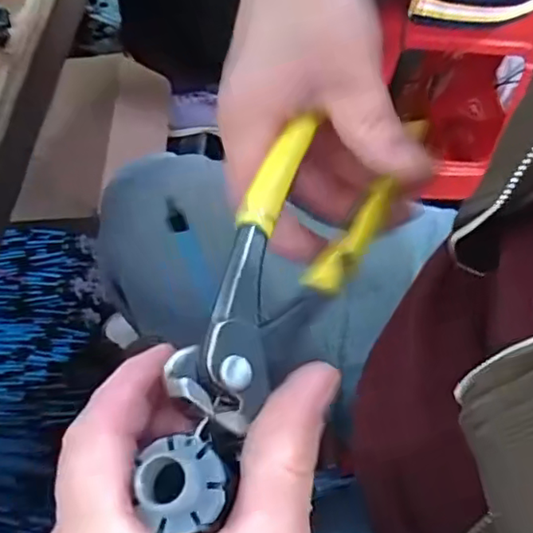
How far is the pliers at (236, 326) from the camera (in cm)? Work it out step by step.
Edges: (380, 178), (226, 434)
Physical size across the view ≈ 9.9 cm
Size in the image = √((380 - 226)² + (434 - 178)²) = 299 px
Focal length ≈ 600 px
Distance from the camera = focal length · physical size / size in the image = 600 · 9.9 / 299 = 19.9 cm
